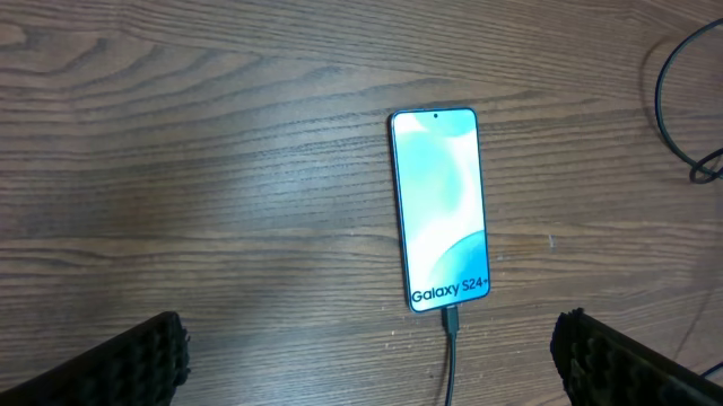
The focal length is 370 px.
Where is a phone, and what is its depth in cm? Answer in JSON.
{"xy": [435, 144], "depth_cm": 28.2}
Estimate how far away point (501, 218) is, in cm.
31.8
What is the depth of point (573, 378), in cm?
8.7
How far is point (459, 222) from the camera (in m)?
0.29
